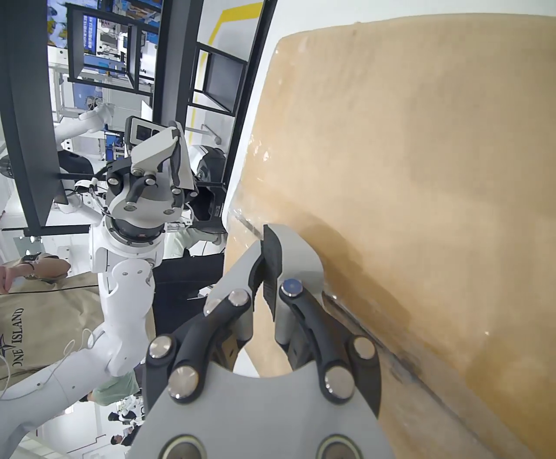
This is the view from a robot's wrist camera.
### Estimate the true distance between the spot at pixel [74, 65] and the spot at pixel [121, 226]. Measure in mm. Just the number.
1411

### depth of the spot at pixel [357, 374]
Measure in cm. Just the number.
6.5

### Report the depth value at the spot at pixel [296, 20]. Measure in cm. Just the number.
31.8

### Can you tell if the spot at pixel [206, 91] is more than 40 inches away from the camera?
Yep.

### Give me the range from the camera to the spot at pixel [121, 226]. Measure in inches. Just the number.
9.6

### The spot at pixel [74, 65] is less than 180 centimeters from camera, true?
Yep.

